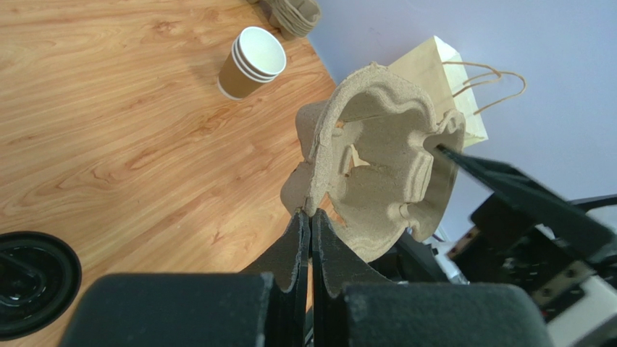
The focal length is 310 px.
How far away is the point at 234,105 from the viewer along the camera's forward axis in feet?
1.944

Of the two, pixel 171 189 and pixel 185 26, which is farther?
pixel 185 26

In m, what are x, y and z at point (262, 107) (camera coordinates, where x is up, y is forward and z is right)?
(0.140, 0.635, -0.104)

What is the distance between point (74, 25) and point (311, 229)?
21.13 inches

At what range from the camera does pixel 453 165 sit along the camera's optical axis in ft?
0.671

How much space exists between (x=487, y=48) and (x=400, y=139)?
0.616m

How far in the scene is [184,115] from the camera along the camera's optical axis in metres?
0.518

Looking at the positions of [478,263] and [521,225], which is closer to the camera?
[521,225]

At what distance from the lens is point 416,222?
203 millimetres

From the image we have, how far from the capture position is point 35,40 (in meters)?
0.412

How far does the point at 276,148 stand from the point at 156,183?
0.789 feet

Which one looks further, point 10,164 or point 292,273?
point 10,164

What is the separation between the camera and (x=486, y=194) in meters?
0.806

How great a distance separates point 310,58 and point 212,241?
0.524m

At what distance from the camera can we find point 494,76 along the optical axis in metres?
0.665

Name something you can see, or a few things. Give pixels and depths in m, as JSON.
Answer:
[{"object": "tray", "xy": [376, 166], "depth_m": 0.201}, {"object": "coffee", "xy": [30, 289], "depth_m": 0.263}]

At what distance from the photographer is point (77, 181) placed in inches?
15.49

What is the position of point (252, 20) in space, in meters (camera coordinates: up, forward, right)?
(0.348, 0.694, -0.137)
